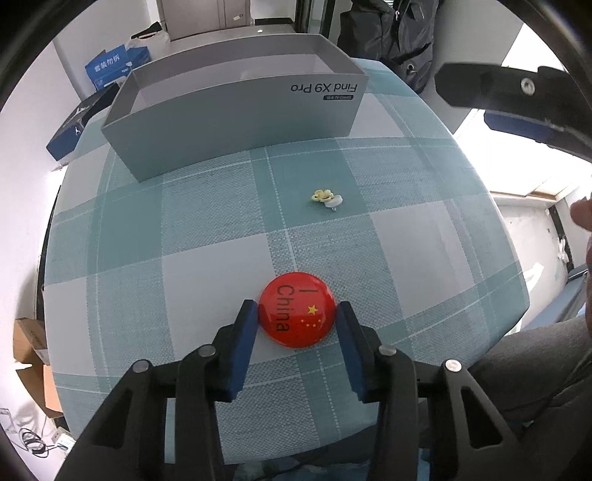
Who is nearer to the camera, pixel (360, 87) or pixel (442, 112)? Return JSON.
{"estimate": "pixel (360, 87)"}
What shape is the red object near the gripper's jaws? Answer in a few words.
Round, like a disc
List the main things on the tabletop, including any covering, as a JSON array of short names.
["checked tablecloth", "open grey box", "round red badge", "small pale yellow and white objects"]
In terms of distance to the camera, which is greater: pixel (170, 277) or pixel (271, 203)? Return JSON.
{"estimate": "pixel (271, 203)"}
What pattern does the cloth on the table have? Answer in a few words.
Teal and white checks
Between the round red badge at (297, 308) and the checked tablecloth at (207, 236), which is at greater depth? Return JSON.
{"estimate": "checked tablecloth"}
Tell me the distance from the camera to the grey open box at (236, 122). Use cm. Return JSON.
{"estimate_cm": 13.2}
